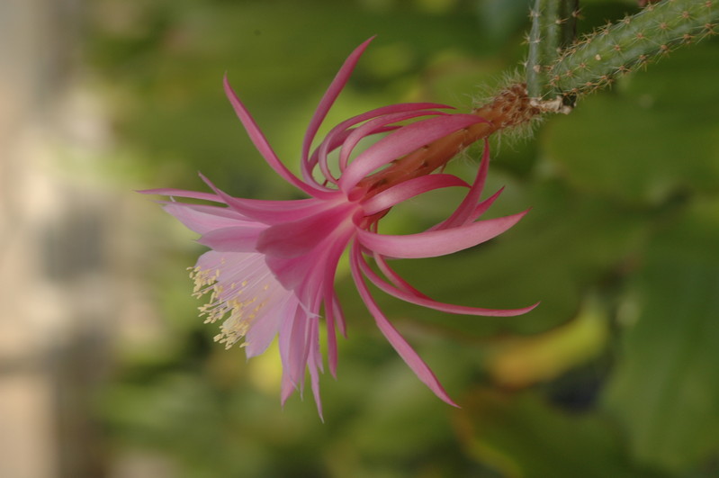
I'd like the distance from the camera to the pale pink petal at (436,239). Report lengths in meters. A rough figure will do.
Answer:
0.21 meters.
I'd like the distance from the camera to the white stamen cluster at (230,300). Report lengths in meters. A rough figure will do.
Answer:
0.26 meters.
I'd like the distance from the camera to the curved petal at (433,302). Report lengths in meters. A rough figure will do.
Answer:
0.22 meters.
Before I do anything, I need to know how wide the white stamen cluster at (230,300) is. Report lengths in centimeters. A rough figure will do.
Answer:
2 centimeters.
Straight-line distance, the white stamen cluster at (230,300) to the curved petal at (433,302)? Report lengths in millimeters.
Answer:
65 millimeters.
